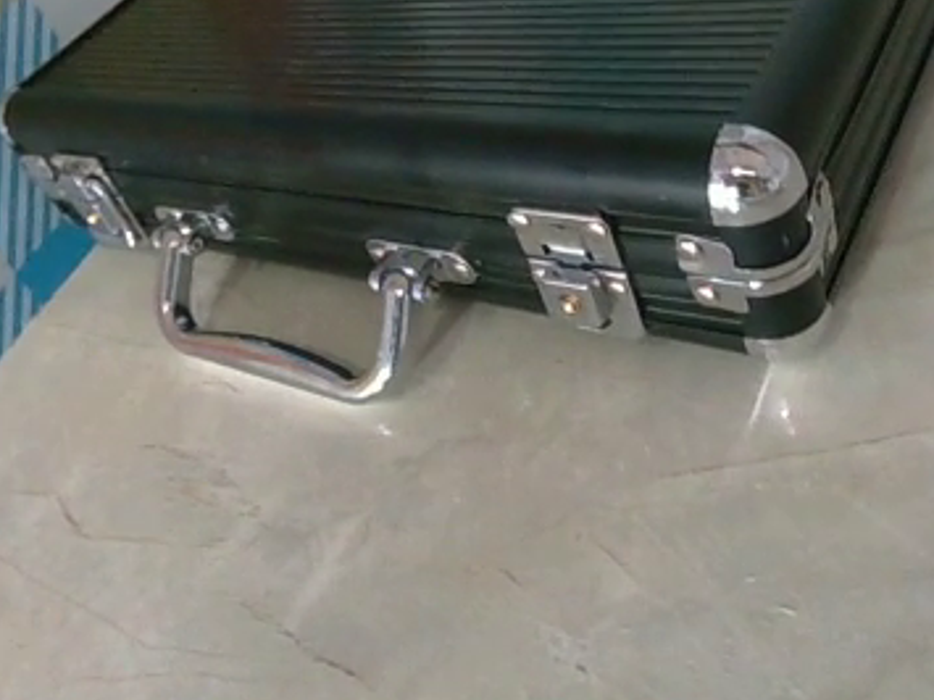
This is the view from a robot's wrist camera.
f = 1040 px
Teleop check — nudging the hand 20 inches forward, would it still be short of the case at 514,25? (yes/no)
No
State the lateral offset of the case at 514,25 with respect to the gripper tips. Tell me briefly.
Roughly 0.7 inches right.
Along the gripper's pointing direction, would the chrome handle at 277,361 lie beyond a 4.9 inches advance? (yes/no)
Yes
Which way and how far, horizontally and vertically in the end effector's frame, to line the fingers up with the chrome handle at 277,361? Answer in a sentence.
You'd move 1.9 inches left and 3.9 inches down.
